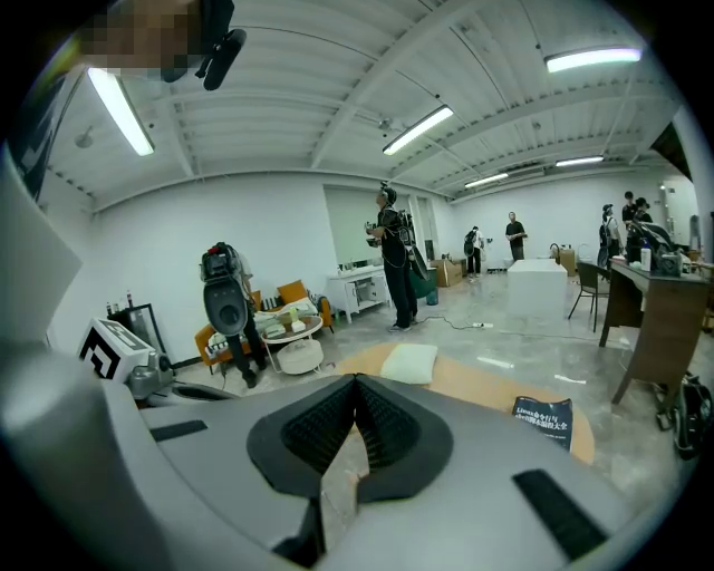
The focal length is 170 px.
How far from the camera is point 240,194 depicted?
2.110m

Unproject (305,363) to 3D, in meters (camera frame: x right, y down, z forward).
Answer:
(-0.471, 0.628, 1.431)

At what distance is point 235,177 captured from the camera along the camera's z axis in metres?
2.033

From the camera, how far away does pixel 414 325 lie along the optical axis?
7.087 feet

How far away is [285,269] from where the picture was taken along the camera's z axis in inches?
100.39

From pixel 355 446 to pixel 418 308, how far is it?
235.0 cm

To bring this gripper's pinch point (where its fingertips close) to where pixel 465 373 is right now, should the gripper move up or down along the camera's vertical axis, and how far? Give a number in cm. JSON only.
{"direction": "down", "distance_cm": 26.1}

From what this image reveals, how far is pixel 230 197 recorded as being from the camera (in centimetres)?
203.8

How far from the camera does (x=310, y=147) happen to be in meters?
2.115

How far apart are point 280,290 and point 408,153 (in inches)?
135.06

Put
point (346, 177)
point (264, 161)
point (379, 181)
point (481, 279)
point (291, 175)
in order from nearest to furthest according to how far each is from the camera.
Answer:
point (264, 161), point (291, 175), point (346, 177), point (379, 181), point (481, 279)

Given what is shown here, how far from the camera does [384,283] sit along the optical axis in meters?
2.736

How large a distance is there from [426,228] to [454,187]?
1.624 metres

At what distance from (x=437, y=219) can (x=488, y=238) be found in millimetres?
1688

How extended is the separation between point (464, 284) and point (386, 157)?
3.338 m

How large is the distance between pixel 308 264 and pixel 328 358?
1.641 meters

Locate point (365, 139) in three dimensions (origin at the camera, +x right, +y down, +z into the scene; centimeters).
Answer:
(12.7, -244.5, 214.7)

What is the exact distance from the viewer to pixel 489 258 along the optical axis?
443.4cm

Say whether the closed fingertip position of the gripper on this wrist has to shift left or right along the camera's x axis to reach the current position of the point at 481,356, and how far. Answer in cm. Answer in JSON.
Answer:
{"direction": "right", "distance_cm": 107.7}

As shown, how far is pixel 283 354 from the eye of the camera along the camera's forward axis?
1.539 m

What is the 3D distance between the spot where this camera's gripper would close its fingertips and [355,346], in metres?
1.867

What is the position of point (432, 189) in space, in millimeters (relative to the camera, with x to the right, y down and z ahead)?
(2113, -2951, 4107)

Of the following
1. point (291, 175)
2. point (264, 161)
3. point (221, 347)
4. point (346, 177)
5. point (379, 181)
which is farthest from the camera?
point (379, 181)

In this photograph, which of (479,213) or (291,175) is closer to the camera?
(291,175)

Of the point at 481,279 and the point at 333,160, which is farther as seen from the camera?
the point at 481,279

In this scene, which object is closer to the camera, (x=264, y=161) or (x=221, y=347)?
(x=221, y=347)

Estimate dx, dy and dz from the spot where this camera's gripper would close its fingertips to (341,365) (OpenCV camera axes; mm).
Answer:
(-71, 309, 707)
